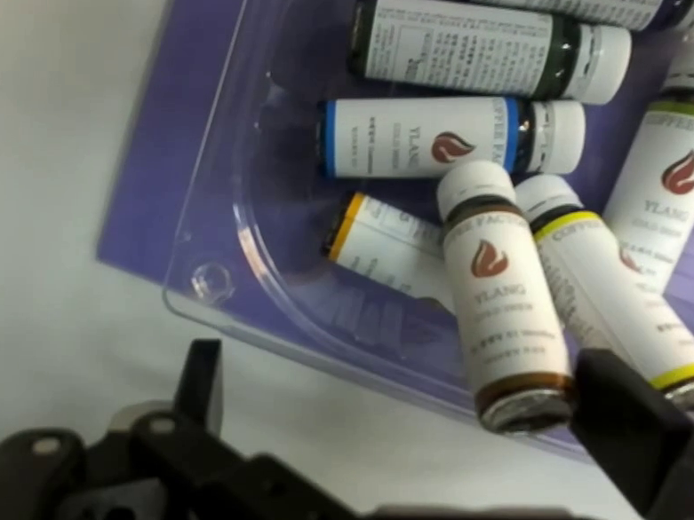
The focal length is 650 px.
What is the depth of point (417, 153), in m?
0.194
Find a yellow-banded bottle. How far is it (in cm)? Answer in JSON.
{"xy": [648, 327], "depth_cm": 16.1}
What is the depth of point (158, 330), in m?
0.244
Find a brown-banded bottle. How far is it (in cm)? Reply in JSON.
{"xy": [506, 300], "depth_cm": 16.4}
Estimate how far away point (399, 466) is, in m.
0.238
